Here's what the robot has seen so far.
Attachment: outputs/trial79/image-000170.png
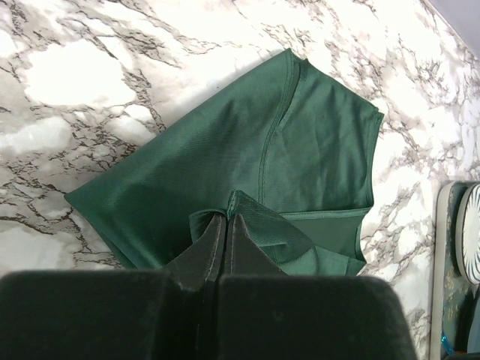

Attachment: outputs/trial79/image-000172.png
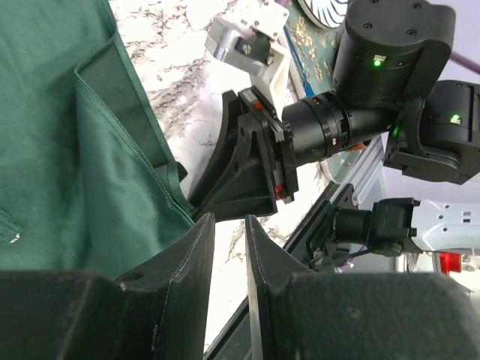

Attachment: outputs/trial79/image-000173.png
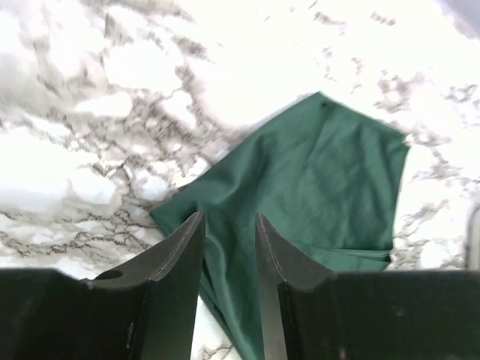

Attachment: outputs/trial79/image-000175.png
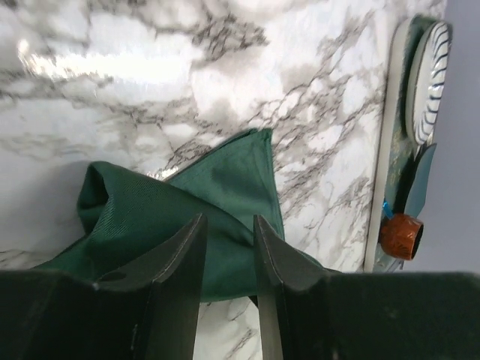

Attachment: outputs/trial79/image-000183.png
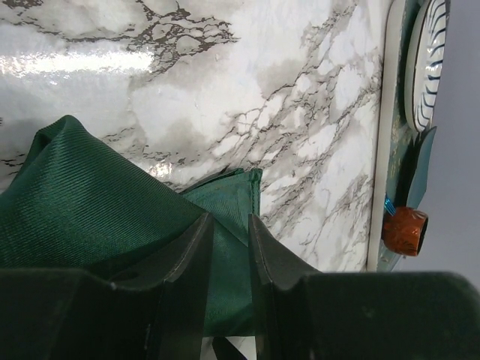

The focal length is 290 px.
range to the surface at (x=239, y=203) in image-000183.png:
18.8 cm
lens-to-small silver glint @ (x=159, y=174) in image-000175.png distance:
17.3 cm
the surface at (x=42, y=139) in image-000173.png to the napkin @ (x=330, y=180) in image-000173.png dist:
27.5 cm
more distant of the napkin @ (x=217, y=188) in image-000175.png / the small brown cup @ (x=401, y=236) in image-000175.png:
the small brown cup
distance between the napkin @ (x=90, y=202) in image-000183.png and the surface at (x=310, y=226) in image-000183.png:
22.7 cm
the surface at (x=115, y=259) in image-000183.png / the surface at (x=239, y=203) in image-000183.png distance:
8.6 cm
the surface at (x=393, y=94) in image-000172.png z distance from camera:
21.9 cm
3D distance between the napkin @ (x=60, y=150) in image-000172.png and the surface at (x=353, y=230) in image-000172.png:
44.1 cm
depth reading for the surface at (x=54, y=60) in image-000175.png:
12.2 cm
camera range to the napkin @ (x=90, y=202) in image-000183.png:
11.1 cm
